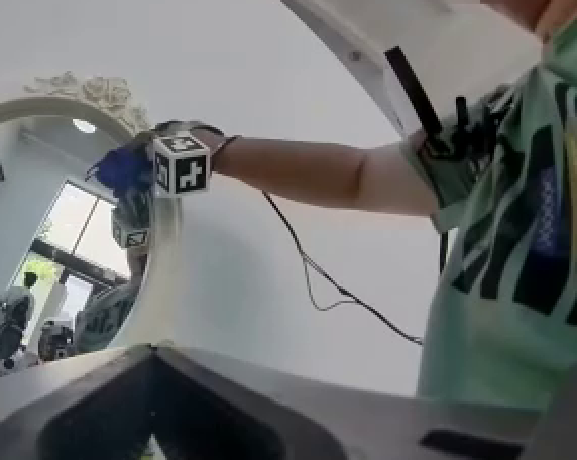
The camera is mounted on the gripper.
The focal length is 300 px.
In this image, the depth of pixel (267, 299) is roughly 67cm.
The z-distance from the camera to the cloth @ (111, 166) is 48cm.
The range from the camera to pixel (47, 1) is 47cm.
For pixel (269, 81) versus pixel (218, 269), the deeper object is pixel (269, 81).
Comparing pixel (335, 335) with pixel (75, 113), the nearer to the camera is pixel (75, 113).
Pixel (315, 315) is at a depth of 76cm.
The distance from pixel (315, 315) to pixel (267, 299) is 15cm.
